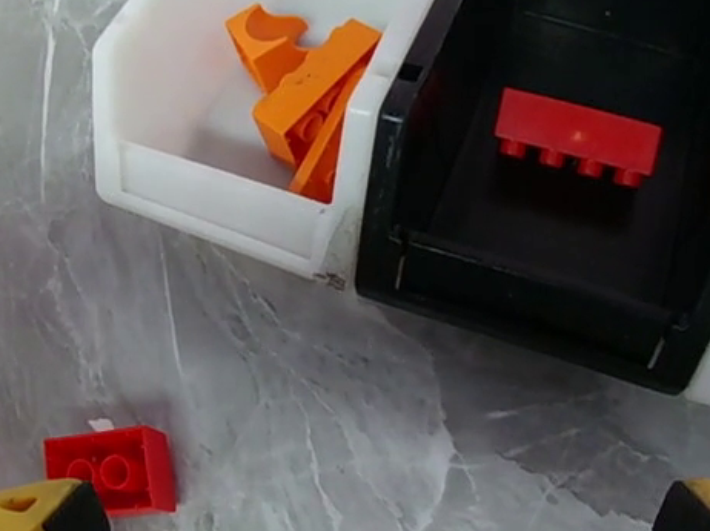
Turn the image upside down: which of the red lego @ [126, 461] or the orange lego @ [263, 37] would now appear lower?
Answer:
the orange lego
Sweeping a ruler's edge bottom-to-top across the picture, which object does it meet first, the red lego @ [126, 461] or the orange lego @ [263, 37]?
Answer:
the red lego
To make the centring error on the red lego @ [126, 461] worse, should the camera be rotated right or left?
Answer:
right
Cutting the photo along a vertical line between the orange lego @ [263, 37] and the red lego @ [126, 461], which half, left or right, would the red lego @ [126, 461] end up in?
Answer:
left
